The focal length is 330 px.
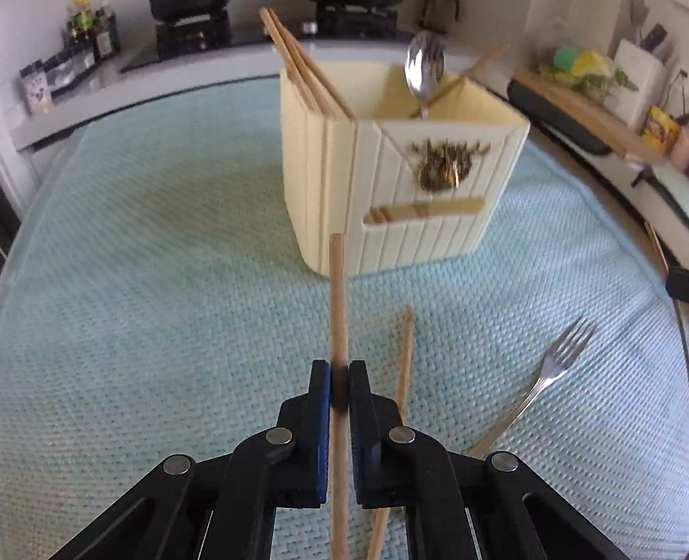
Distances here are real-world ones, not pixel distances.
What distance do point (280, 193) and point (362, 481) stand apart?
287 millimetres

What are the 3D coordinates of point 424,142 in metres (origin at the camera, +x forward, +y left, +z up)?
(0.178, -0.047, 0.080)

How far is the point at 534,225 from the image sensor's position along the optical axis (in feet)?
1.05

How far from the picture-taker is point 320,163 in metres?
0.18

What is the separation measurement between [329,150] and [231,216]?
0.15m

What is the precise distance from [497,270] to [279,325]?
19.2cm

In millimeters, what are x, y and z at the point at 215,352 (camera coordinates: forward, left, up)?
(205, 85, -48)

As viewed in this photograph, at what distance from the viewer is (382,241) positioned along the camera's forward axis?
0.785ft

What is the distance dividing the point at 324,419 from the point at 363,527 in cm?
11.3

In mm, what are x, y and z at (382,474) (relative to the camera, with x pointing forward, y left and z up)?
(67, -9, -45)

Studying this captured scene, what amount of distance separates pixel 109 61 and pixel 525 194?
102.1cm

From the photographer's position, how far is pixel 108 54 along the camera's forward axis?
0.61 meters

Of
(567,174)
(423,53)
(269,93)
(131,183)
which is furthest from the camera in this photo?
(269,93)

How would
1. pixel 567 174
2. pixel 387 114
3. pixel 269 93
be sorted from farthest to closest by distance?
pixel 269 93 → pixel 567 174 → pixel 387 114

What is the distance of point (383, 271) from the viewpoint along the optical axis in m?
0.26

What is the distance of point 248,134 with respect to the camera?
0.39 meters

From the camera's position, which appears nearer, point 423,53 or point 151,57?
point 423,53

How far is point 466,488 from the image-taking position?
64 millimetres

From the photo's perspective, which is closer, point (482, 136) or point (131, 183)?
point (482, 136)

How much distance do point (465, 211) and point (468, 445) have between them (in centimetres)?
16.7

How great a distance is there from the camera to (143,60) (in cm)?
49.4

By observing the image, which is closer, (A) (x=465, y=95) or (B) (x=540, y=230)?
(A) (x=465, y=95)

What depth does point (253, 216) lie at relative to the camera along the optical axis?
11.37 inches
